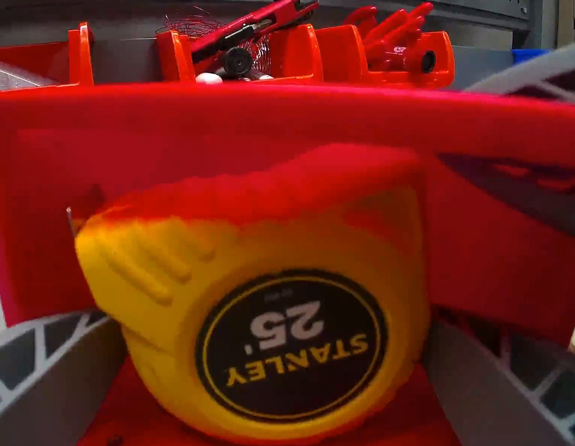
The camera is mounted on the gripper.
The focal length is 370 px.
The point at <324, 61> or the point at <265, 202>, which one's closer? point at <265, 202>
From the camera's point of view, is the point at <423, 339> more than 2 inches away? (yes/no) yes
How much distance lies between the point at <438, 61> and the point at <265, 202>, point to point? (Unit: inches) 12.3
